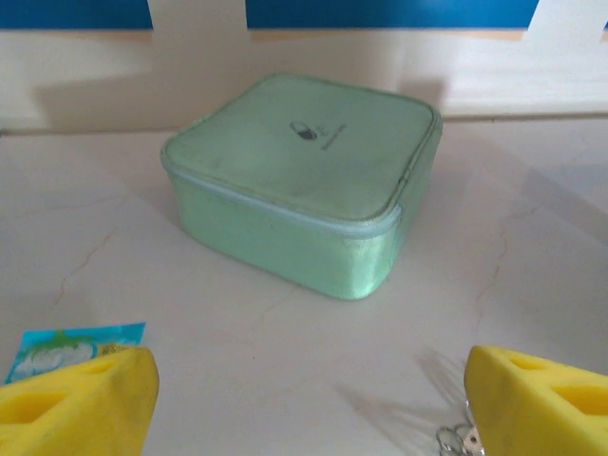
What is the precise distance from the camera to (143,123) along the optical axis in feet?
1.897

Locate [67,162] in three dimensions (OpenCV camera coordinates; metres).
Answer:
(-0.311, -0.085, 0.486)

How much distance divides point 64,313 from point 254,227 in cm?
17.8

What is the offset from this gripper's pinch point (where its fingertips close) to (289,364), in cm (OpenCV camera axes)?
(-1.3, 7.1, 19.5)

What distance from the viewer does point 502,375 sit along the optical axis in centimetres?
7.7

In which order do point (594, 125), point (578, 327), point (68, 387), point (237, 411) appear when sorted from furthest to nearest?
point (594, 125) > point (578, 327) > point (237, 411) > point (68, 387)

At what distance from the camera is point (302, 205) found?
11.40 inches

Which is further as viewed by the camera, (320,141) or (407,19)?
(407,19)

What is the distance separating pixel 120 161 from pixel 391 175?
362 millimetres

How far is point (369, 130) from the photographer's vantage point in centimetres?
38.5

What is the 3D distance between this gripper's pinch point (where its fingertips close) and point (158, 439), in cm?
21.1

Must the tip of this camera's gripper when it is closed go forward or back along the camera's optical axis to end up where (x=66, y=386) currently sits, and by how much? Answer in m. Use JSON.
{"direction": "back", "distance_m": 0.020}

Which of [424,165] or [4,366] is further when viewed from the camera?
[424,165]

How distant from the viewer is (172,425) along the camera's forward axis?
0.830 ft

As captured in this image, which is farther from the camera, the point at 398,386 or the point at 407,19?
the point at 407,19

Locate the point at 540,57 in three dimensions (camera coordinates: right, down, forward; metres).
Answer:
(0.371, -0.268, 0.582)

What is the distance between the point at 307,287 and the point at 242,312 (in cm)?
6.2

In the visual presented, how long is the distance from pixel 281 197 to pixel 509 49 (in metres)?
0.497

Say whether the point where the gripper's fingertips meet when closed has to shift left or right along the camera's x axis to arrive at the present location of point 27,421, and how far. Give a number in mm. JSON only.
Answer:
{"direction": "left", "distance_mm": 56}

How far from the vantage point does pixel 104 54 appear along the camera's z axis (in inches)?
19.99

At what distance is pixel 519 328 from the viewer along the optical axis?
317 mm

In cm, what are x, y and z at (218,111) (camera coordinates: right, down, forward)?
(-9.2, -12.4, 39.9)

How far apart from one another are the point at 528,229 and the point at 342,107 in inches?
9.76

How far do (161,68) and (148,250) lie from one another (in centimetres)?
29.8

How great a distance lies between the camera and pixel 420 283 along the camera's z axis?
0.350 m

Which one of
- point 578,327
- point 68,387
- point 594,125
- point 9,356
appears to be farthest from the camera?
point 594,125

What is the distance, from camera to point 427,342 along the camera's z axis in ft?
1.000
